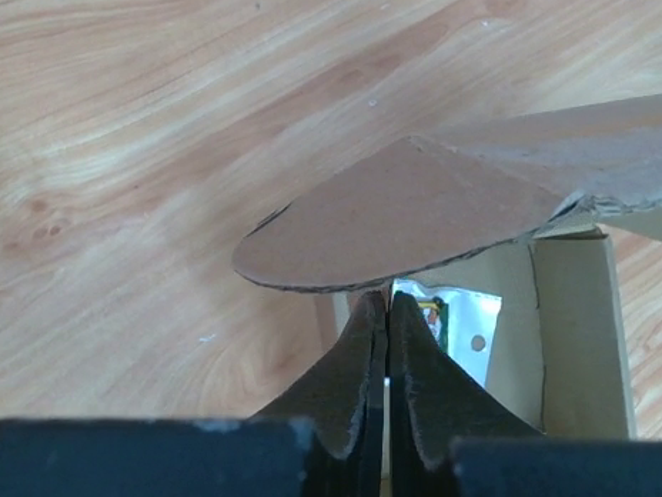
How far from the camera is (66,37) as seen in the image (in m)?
0.258

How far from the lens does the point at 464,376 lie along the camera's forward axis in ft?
0.307

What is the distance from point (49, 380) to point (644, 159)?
236 millimetres

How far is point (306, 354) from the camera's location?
0.903 ft

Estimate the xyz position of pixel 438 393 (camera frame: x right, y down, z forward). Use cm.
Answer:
(1.5, 2.0, 8.6)

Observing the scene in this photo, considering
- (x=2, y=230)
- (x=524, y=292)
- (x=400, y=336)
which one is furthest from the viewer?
(x=524, y=292)

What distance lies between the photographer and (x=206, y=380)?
0.269 m

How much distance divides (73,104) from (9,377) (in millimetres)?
111

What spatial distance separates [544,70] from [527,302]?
0.114 m

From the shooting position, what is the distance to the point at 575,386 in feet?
0.891

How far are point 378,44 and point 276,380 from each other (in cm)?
15.7

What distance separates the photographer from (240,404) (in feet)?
0.891

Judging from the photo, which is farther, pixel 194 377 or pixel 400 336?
pixel 194 377

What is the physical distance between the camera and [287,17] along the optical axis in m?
0.272

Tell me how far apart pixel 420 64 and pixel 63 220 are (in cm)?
16.7

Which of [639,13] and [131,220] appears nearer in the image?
[131,220]

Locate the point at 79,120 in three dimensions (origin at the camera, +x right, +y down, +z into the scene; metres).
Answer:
(-0.101, -0.052, 0.259)

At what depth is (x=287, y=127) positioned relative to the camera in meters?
0.273

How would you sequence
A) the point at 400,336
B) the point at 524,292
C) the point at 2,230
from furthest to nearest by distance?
the point at 524,292, the point at 2,230, the point at 400,336

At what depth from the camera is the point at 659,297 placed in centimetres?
30.5

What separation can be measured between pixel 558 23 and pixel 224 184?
0.592 ft

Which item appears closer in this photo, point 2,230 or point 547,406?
point 2,230

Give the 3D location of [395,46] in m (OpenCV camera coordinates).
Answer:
(0.030, -0.093, 0.280)
